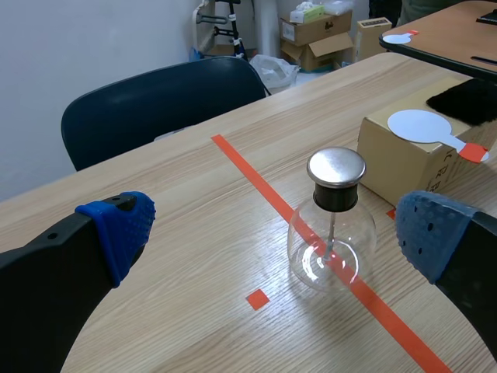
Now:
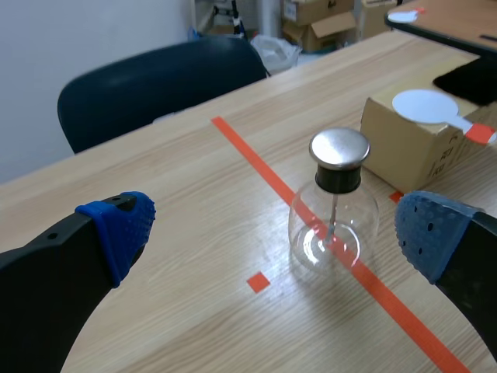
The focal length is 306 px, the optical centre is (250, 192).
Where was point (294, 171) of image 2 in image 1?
[293, 188]
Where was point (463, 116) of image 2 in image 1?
[457, 135]
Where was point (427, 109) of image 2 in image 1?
[421, 129]
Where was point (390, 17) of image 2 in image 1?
[384, 39]
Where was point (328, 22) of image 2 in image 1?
[326, 43]
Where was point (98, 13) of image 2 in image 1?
[102, 34]
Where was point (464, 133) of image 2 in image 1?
[458, 152]
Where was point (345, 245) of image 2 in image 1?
[344, 262]
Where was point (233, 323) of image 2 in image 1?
[232, 341]
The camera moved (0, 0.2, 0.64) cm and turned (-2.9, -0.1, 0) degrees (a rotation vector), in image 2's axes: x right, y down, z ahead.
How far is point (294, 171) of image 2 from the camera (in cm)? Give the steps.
Match in image 1: (293, 188)
Lens distortion: small
Corrected for the turn = (293, 188) rotated by (2.9, 0.1, 0) degrees = (294, 172)
Parallax in y = 172 - 171 = 1 px, too small to triangulate
Depth by eye: about 45.1 cm
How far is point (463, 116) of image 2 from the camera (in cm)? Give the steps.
Match in image 1: (457, 135)
Lens distortion: small
Corrected for the turn = (457, 135) rotated by (2.9, 0.1, 0) degrees = (460, 119)
Parallax in x = 460 - 463 = -3 px, too small to triangulate
Depth by eye: about 33.9 cm
